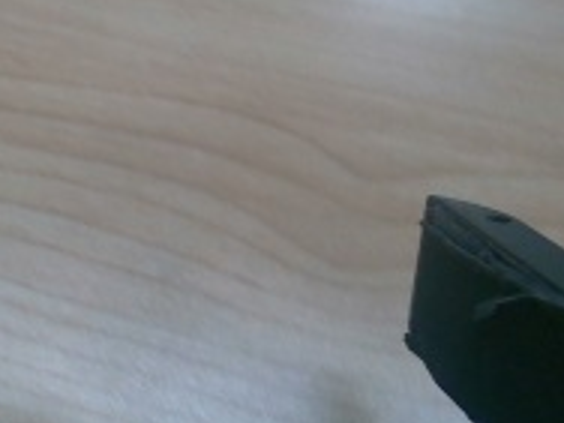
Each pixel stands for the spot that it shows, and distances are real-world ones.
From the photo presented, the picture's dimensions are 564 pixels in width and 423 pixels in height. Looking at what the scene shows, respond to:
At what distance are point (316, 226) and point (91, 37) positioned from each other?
8.3cm

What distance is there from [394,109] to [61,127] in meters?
0.083

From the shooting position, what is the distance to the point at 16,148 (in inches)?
5.92

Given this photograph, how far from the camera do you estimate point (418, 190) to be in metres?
0.159

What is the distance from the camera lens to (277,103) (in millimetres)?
169

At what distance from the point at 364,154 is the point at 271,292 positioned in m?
0.044

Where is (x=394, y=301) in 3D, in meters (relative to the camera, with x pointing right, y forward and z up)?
(0.022, 0.142, -0.018)

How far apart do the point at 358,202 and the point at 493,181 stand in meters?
0.032

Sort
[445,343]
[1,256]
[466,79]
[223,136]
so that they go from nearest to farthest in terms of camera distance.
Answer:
[445,343], [1,256], [223,136], [466,79]

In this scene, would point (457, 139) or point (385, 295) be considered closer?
point (385, 295)

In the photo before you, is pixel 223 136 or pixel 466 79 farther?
pixel 466 79

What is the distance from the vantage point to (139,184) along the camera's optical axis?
149 mm

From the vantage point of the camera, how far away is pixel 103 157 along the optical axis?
15.2 cm

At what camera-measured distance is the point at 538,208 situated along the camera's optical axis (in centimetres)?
16.0

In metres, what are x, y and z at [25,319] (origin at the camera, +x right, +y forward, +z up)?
(-0.052, 0.127, -0.022)

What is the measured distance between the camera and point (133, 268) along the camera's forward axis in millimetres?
137

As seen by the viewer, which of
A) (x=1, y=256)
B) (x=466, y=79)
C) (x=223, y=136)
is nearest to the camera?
(x=1, y=256)

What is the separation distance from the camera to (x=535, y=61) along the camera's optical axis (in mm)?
188

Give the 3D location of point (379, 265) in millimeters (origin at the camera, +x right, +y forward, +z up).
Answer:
(20, 146, -11)

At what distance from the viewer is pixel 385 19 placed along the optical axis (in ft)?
0.628

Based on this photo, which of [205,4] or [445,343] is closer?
[445,343]

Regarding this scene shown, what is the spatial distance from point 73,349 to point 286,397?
0.139ft

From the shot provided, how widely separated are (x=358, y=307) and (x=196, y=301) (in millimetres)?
33
